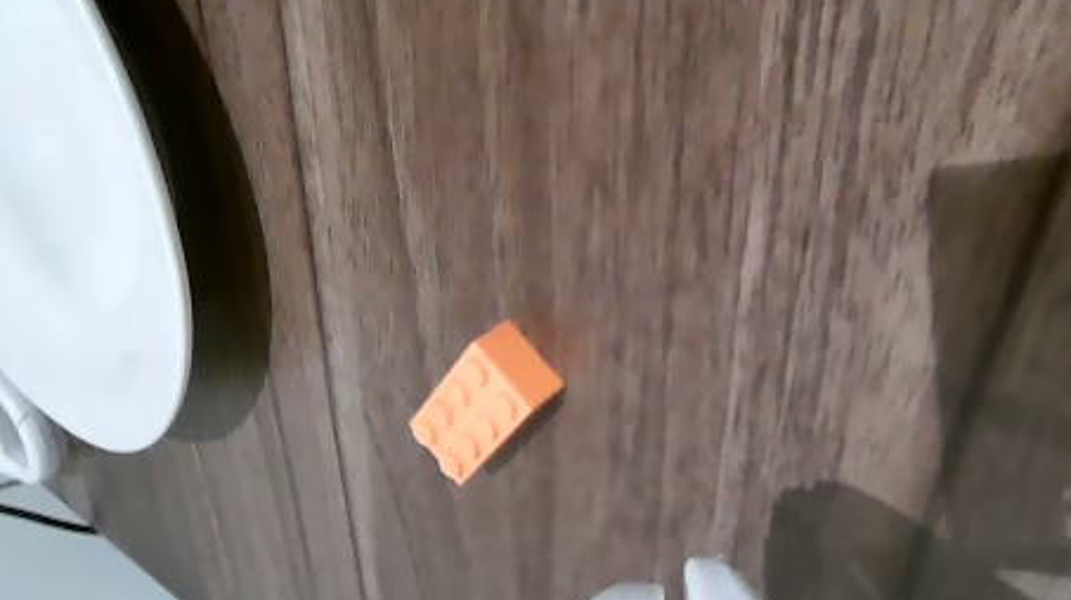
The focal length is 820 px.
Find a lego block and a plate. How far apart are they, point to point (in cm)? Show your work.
Lego block: at (485, 400), depth ≈ 15.8 cm
Plate: at (17, 171), depth ≈ 26.3 cm
Difference across the image ≈ 17.1 cm
Depth difference = 26.3 - 15.8 = 10.5 cm
Total distance = sqrt(difference across the image^2 + depth difference^2) = sqrt(17.1^2 + 10.5^2) = 20.1 cm
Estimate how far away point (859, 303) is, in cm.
11.5
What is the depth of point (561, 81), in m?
0.133
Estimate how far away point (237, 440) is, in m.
0.257
